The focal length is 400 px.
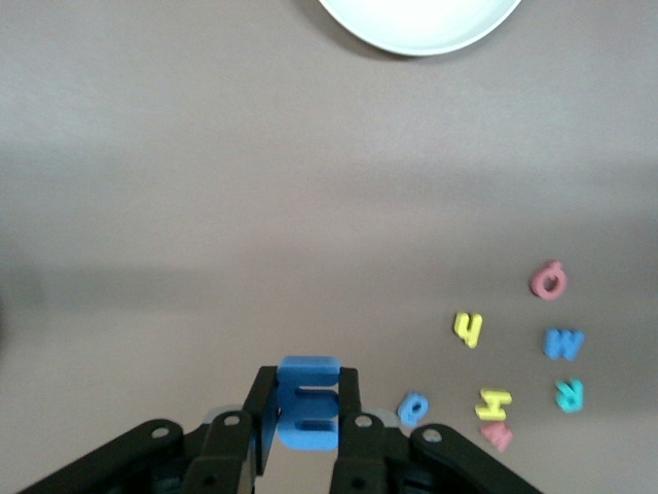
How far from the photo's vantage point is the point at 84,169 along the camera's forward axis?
29.9 centimetres

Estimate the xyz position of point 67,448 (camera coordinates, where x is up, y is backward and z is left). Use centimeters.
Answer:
(-17.6, -35.3, 23.7)

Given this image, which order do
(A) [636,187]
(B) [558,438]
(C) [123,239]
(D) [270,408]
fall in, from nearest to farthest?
1. (D) [270,408]
2. (C) [123,239]
3. (A) [636,187]
4. (B) [558,438]

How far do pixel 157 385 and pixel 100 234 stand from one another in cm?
14.1

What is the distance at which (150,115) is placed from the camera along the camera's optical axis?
0.297m

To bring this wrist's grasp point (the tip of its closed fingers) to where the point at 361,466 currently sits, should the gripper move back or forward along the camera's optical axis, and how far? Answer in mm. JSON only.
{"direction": "back", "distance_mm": 72}

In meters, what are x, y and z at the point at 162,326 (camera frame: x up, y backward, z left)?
(-0.064, -0.340, 0.145)

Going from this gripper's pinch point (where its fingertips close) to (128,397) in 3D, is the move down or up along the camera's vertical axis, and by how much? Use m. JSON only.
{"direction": "down", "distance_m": 0.068}

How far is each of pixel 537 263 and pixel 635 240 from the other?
111 millimetres

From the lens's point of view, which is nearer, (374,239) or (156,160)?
(156,160)

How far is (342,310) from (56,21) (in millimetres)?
306

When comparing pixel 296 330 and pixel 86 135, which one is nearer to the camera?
pixel 86 135

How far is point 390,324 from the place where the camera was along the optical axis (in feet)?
1.235

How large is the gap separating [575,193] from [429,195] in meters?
0.147

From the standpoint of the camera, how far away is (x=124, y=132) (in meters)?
0.297

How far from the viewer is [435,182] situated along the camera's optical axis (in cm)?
34.8

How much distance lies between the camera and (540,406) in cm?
43.4

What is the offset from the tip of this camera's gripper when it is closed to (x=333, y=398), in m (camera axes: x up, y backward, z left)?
(0.007, 0.015, -0.011)

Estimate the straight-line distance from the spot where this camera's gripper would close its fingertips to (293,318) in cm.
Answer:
19.5

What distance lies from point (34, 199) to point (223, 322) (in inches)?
6.78

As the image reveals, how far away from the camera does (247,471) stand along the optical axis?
0.346ft

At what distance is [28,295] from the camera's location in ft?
1.034

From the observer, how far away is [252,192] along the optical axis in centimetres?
32.4

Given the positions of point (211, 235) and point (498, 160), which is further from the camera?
point (498, 160)

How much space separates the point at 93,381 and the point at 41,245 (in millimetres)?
123

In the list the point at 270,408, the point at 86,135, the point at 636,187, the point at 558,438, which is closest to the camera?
the point at 270,408

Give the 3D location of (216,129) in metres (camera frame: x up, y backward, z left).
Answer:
(0.094, -0.307, 0.090)
